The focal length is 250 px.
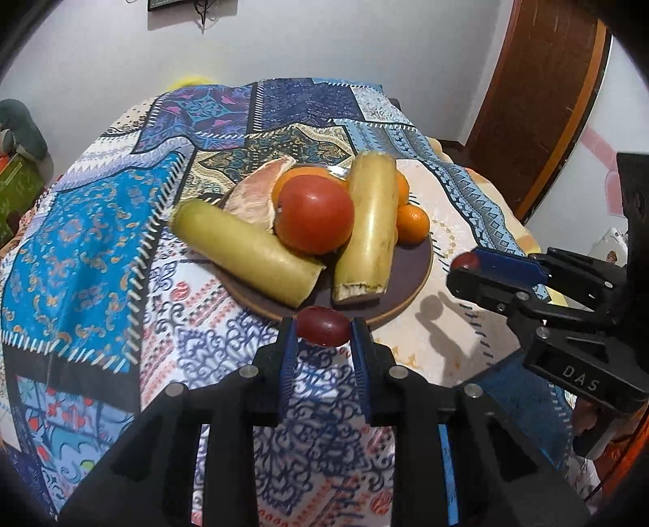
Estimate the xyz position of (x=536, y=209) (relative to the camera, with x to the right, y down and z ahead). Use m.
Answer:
(1.083, -0.265, 0.917)

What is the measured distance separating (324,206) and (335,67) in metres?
1.37

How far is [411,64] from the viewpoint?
113.6cm

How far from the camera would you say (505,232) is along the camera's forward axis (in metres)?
0.27

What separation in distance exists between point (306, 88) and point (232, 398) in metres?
0.55

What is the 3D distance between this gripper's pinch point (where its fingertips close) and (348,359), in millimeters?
45

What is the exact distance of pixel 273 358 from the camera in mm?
86

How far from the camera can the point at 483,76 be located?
1.29m

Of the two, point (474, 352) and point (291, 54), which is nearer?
point (474, 352)

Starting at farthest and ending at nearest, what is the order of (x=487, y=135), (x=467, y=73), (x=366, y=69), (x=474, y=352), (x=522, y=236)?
(x=487, y=135)
(x=467, y=73)
(x=366, y=69)
(x=522, y=236)
(x=474, y=352)

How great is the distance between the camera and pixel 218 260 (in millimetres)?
153

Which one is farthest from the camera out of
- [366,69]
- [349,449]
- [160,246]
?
[366,69]

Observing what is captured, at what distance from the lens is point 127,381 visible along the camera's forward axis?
0.12 meters

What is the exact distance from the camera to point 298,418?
0.13 m

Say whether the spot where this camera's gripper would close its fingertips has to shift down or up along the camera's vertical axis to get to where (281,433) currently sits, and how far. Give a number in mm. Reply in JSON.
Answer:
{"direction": "down", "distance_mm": 68}

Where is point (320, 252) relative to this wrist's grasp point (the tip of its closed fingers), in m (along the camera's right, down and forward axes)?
(-0.003, -0.040, 0.017)

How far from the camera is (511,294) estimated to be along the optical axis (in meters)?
0.10

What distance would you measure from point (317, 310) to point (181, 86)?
4.220 ft

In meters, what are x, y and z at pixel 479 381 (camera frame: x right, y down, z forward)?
(0.121, 0.094, 0.152)

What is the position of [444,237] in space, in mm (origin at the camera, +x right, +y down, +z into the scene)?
(128, -26, 246)

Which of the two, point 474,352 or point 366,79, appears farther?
point 366,79

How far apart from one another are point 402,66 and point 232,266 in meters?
1.66

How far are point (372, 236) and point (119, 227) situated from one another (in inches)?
9.61

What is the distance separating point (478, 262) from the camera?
0.14m

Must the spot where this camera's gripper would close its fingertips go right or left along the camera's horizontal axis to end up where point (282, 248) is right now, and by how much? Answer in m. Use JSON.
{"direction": "left", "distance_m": 0.026}

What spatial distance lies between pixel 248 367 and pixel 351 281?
0.09m

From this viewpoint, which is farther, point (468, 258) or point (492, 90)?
point (492, 90)
